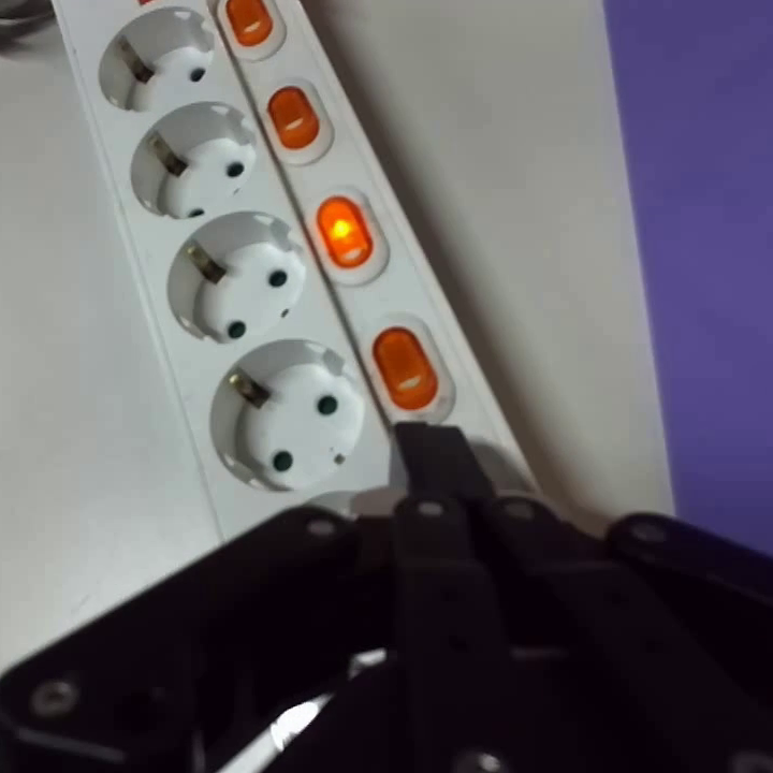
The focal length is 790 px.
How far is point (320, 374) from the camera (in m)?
0.191
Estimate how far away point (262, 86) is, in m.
0.216
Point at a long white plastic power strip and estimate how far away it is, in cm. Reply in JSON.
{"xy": [321, 320], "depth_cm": 18.6}
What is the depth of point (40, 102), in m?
0.305
